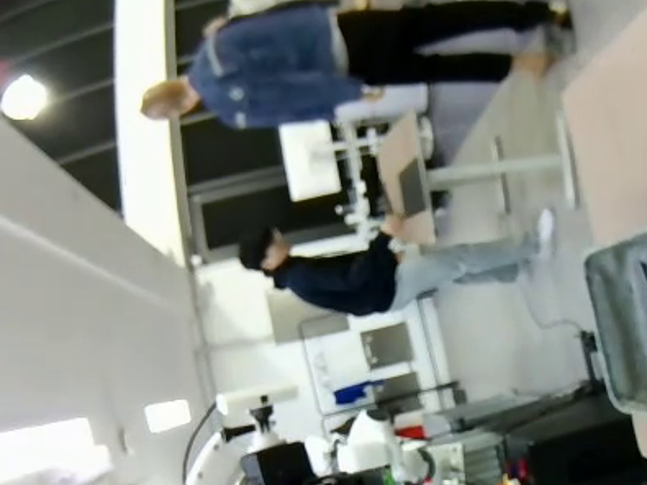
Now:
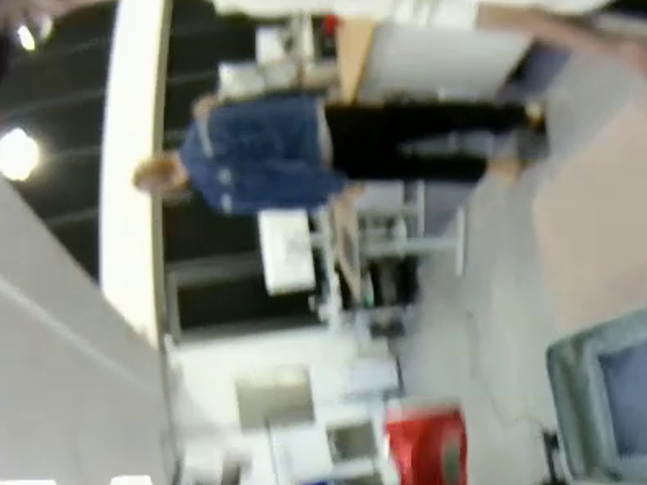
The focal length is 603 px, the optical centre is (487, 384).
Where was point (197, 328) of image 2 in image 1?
[225, 245]
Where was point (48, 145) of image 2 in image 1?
[57, 85]
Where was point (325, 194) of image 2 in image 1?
[342, 102]
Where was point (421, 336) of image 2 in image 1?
[453, 239]
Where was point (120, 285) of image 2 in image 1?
[142, 212]
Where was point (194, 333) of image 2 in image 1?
[222, 250]
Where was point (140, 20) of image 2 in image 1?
out of view
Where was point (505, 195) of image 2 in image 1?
[533, 93]
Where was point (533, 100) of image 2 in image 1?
out of view
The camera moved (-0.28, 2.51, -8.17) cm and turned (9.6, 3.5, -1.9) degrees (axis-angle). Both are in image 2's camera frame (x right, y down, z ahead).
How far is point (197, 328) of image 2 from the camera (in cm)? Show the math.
Match in image 1: (225, 245)
Lens distortion: too large to triangulate
Depth by eye ≈ 593.0 cm
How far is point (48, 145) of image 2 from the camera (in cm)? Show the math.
Match in image 1: (57, 85)
Lens distortion: too large to triangulate
Depth by eye ≈ 517.3 cm
